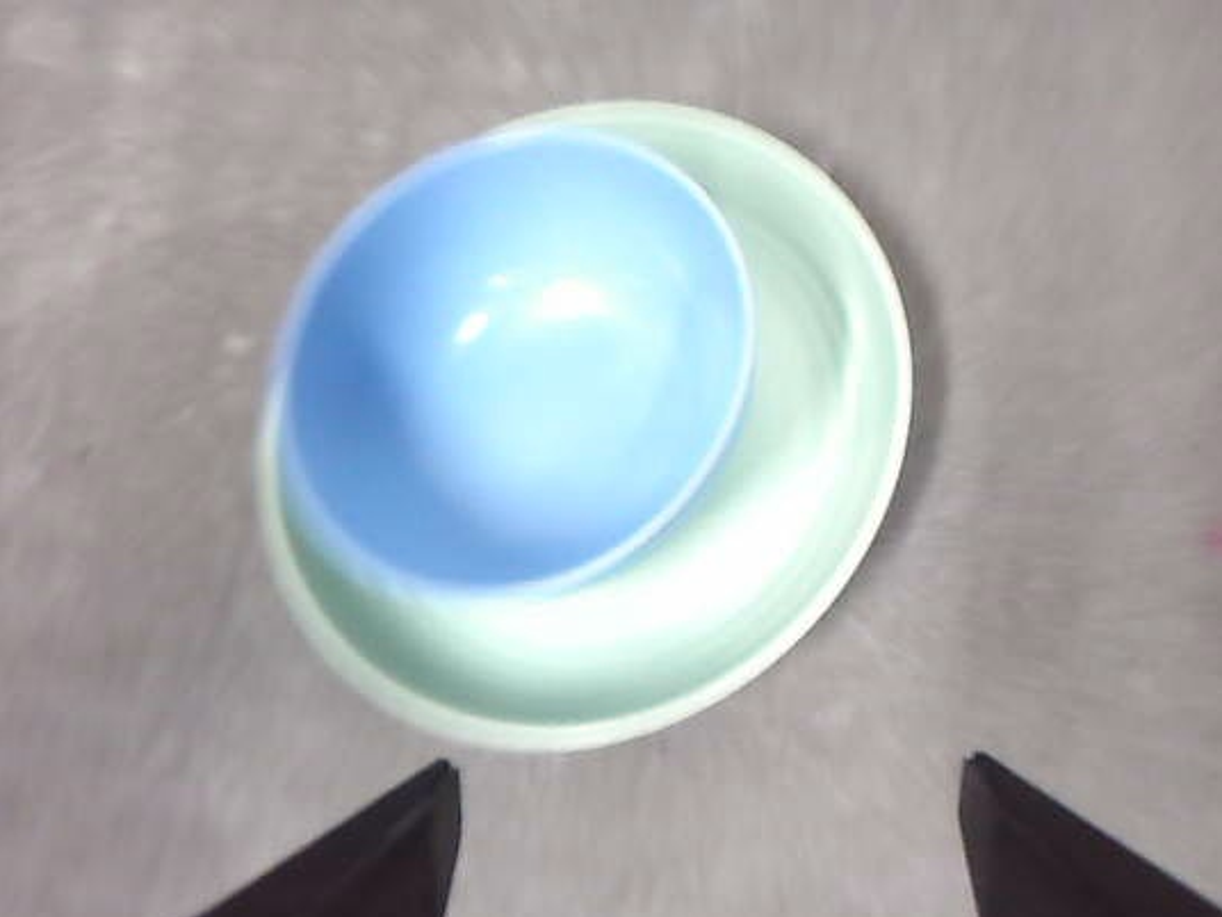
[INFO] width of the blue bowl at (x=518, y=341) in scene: 5.3 inches
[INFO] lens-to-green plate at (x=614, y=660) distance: 11.9 inches
